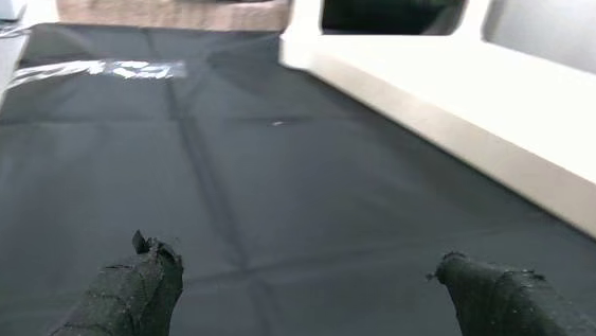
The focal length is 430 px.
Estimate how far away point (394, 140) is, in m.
0.414
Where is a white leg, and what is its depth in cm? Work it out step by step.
Pixel: (301, 36)
Opposite edges: (292, 4), (321, 11)
Span in the image = √((321 − 292)² + (11 − 4)²) = 30 px
Actual span ≈ 3.8 cm
Distance = focal length × actual span / span in the image = 430 × 3.8 / 30 = 54.5 cm
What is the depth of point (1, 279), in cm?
21.1
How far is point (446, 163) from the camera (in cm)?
38.5
